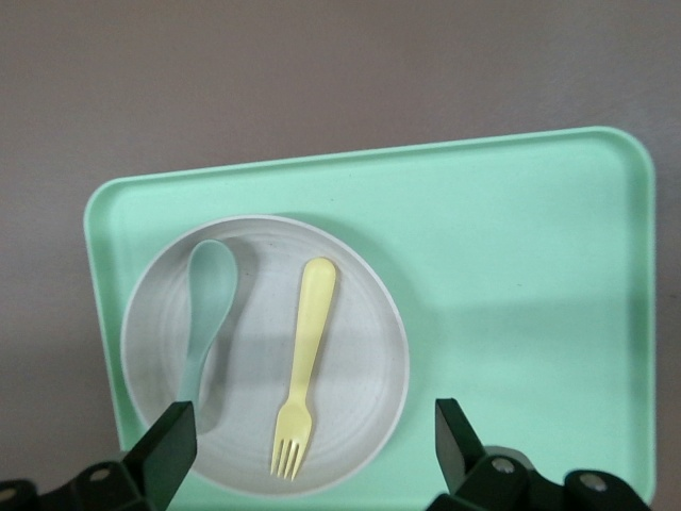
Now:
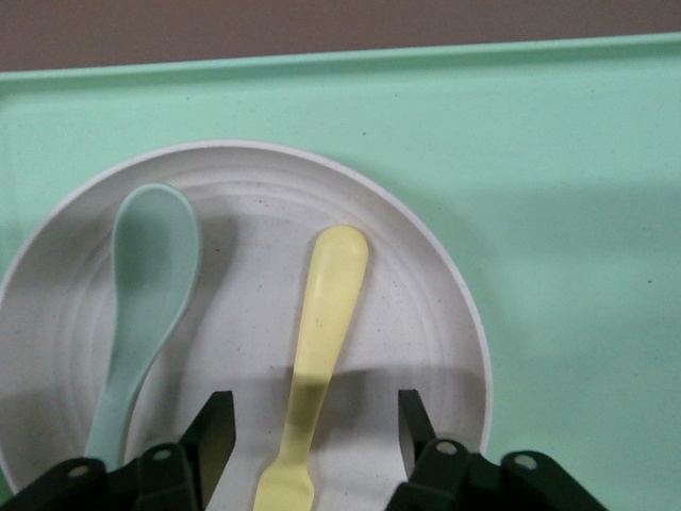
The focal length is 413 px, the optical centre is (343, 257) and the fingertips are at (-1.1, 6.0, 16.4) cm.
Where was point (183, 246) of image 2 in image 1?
[227, 274]
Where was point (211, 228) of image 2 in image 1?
[243, 261]
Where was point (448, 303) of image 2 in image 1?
[384, 303]
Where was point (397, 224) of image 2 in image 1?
[349, 257]
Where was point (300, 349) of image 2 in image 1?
[298, 333]
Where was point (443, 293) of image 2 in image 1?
[380, 297]
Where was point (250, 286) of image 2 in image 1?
[267, 295]
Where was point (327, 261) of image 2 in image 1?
[311, 280]
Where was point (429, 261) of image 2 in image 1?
[369, 278]
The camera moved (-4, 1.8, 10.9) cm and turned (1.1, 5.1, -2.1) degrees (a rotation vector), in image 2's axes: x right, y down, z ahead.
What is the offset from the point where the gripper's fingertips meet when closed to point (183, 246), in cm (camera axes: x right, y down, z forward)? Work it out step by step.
Match in image 1: (227, 274)
Lens distortion: small
Corrected for the turn = (227, 274) rotated by (-1.1, -5.1, 2.1) degrees = (185, 277)
Disparity in y = 277 - 246 = 31 px
Pixels from centre = 277 - 257 = 20 px
Depth = (focal length * move down - pixels from centre * move ahead) / disparity = (413 * 1.8 - 20 * 10.9) / 31 = (743.4 - 218) / 31 = 525.4 / 31 = 16.9 cm
Right of the camera = (x - centre x) * depth / focal length = (183 - 343) * 16.9 / 413 = -6.5 cm
Down from the camera = (y - centre y) * depth / focal length = (246 - 257) * 16.9 / 413 = -0.5 cm
Offset = (right, down, depth) - fingertips = (-6.5, -0.5, 16.9) - (-1.1, 6.0, 16.4) = (-5.4, -6.5, 0.5) cm
If I closed now, would that point be between the fingertips? no
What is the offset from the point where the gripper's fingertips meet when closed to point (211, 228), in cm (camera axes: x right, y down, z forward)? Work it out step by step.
Match in image 1: (243, 261)
Lens distortion: small
Corrected for the turn = (243, 261) rotated by (-1.1, -5.1, 2.1) degrees = (203, 265)
Disparity in y = 265 - 228 = 37 px
Pixels from centre = 265 - 257 = 8 px
Depth = (focal length * move down - pixels from centre * move ahead) / disparity = (413 * 1.8 - 8 * 10.9) / 37 = (743.4 - 87.2) / 37 = 656.2 / 37 = 17.7 cm
Right of the camera = (x - centre x) * depth / focal length = (211 - 343) * 17.7 / 413 = -5.7 cm
Down from the camera = (y - centre y) * depth / focal length = (228 - 257) * 17.7 / 413 = -1.2 cm
Offset = (right, down, depth) - fingertips = (-5.7, -1.2, 17.7) - (-1.1, 6.0, 16.4) = (-4.6, -7.2, 1.3) cm
If I closed now, would that point be between the fingertips? no
